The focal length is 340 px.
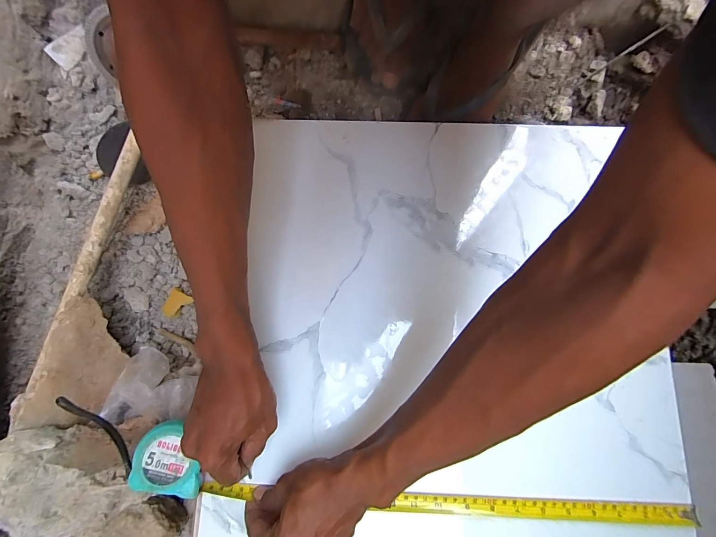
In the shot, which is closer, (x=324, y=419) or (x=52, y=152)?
(x=324, y=419)

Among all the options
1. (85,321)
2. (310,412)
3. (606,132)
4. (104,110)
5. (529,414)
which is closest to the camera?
(529,414)

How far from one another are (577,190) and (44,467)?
0.660 m

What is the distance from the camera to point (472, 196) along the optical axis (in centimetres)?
42.1

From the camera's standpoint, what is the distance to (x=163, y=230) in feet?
1.621

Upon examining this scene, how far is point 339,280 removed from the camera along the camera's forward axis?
1.292ft

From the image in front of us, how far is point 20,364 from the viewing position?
0.427 meters

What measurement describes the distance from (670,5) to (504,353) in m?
0.590

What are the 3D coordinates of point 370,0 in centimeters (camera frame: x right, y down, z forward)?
(1.6, -35.1, 45.4)

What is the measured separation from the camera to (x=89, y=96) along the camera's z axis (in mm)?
490

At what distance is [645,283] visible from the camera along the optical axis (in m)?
0.147

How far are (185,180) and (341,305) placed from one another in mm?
212

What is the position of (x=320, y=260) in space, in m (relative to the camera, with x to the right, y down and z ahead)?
(-0.044, -0.009, 0.399)

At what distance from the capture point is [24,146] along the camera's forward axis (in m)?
0.441

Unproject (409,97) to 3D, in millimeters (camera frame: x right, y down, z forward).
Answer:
(81, -265, 536)

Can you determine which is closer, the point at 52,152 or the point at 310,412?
the point at 310,412

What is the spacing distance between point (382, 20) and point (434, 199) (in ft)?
0.823

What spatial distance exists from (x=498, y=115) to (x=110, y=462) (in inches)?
25.67

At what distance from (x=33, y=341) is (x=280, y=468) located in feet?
1.251

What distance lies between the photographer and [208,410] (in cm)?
27.4

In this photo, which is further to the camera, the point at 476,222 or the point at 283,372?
the point at 476,222

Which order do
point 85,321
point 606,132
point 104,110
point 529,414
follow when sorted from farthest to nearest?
point 104,110
point 606,132
point 85,321
point 529,414

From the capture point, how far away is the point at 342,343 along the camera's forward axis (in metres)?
0.378
